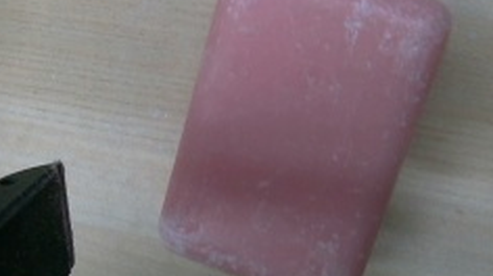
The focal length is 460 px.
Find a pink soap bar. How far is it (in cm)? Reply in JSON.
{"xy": [322, 53], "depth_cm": 10.1}
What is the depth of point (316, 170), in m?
0.10
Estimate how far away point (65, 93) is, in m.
0.14
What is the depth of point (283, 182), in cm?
10.6
